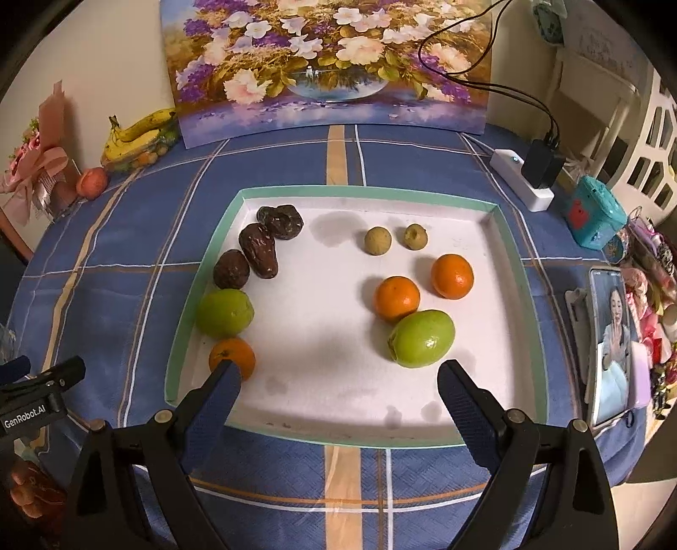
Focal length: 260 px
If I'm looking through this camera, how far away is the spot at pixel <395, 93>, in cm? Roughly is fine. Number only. 34
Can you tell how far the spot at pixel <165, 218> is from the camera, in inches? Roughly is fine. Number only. 11
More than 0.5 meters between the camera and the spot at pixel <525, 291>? No
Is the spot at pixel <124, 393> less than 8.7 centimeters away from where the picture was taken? No
